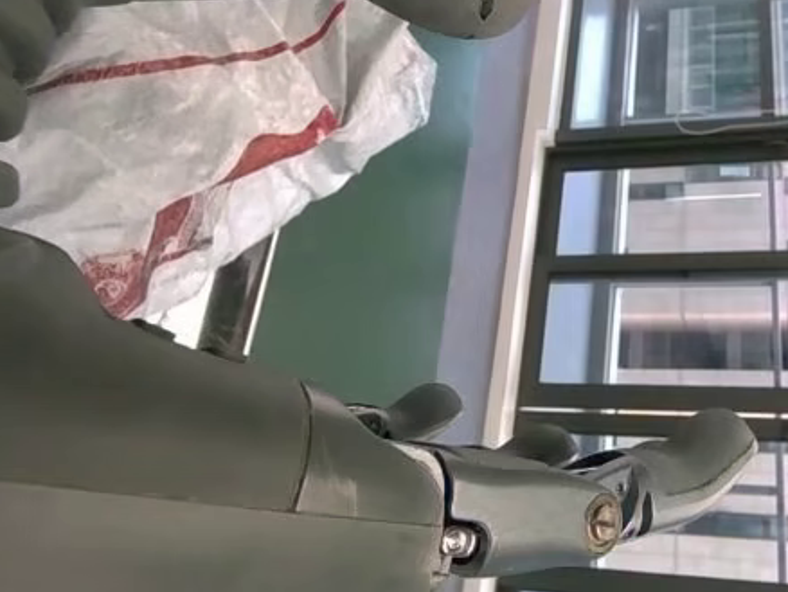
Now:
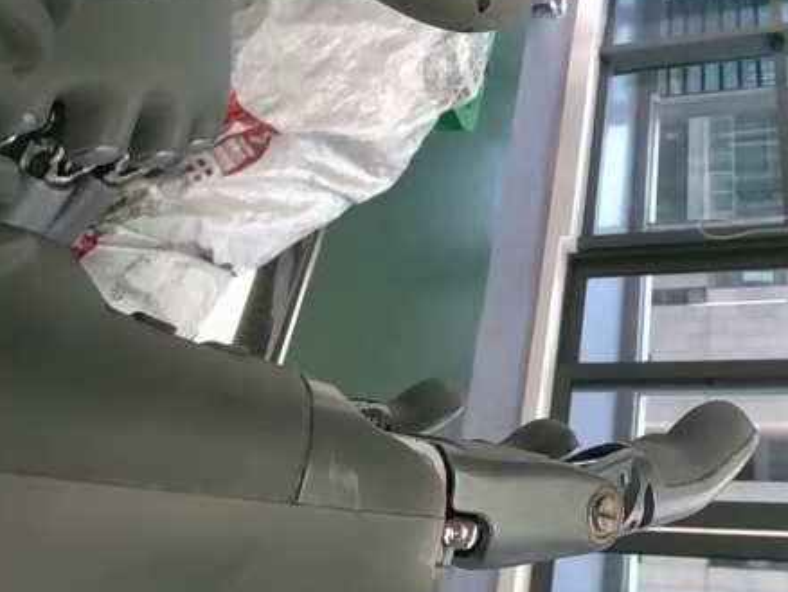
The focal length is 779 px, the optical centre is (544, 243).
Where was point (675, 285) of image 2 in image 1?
[652, 179]
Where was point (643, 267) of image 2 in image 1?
[620, 161]
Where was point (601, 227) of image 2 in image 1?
[579, 121]
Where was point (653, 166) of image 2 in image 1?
[632, 59]
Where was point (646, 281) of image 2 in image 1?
[623, 175]
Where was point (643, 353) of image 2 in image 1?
[619, 246]
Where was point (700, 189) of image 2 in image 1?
[679, 83]
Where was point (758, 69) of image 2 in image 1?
out of view
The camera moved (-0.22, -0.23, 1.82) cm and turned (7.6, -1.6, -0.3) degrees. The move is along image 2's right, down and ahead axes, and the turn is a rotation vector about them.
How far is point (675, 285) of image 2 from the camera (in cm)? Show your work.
Same point in image 1: (652, 179)
Lens distortion: small
Without the rotation = (652, 179) rotated by (-7.6, 1.6, 0.3) degrees = (674, 283)
Disparity in y = 283 − 285 = -2 px, too small to triangulate
Estimated depth ≈ 329.4 cm
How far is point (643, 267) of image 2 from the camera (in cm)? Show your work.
Same point in image 1: (620, 161)
Lens distortion: small
Without the rotation = (620, 161) rotated by (-7.6, 1.6, 0.3) degrees = (642, 265)
Disparity in y = 265 − 267 = -2 px, too small to triangulate
Estimated depth ≈ 333.0 cm
